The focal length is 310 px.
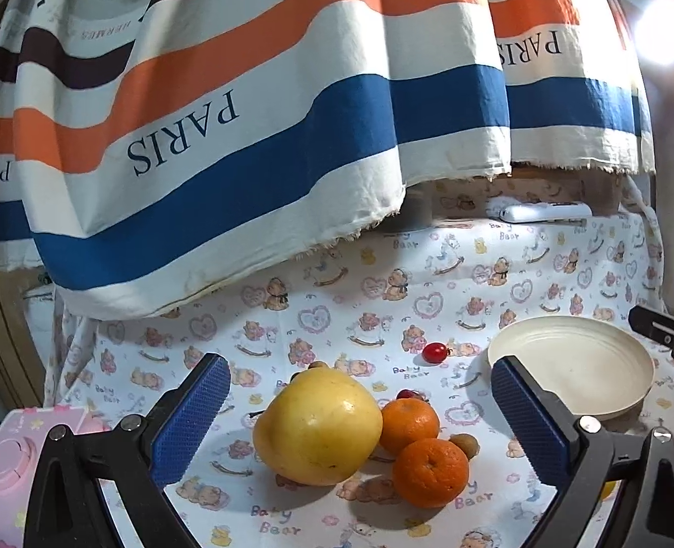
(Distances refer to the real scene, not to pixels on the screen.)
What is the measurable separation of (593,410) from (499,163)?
9.90 inches

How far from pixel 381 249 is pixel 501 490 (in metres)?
0.259

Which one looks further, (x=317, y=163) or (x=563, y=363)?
(x=563, y=363)

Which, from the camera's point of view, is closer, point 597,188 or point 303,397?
point 303,397

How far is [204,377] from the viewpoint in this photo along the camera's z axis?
0.094 meters

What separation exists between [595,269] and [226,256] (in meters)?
0.505

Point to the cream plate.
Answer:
[572,369]

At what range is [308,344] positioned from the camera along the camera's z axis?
0.350 metres

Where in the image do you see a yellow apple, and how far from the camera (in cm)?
(317, 427), 16.7 cm

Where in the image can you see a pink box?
(12, 465)

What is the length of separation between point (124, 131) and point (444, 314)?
40.5cm

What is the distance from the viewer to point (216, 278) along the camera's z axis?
0.272 meters

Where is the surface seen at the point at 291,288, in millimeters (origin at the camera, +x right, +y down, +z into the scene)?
(-50, 16, 337)

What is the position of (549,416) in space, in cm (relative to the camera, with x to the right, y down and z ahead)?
(5.7, 3.9, 6.3)

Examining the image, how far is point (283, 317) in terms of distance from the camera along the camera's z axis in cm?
34.3

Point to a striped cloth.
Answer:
(259,106)

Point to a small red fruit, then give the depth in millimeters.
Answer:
(434, 353), 330 millimeters

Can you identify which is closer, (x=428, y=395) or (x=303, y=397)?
(x=303, y=397)

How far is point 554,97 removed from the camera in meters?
0.264

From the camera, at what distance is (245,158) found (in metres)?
0.257

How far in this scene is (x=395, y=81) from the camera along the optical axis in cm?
25.5

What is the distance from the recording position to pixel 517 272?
0.344 metres
